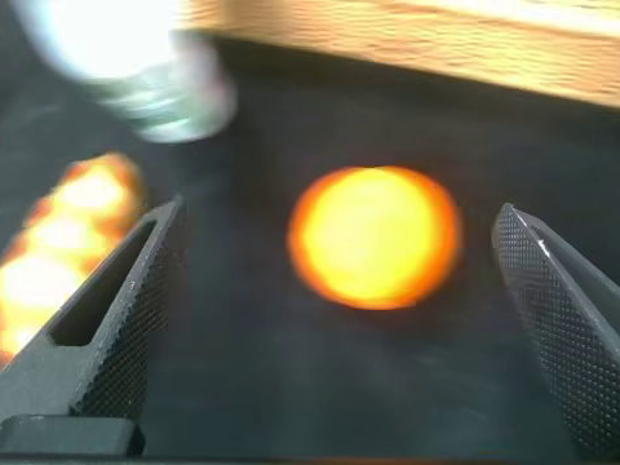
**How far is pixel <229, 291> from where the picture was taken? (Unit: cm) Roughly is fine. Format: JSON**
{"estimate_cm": 26}

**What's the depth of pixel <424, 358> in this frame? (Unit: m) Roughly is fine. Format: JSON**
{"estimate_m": 0.24}

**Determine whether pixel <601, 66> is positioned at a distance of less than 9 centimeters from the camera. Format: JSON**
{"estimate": false}

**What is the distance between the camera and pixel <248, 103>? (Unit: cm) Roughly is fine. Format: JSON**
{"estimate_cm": 27}

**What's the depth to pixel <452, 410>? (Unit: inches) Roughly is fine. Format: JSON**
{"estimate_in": 9}

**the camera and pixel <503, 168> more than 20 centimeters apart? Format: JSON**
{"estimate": true}

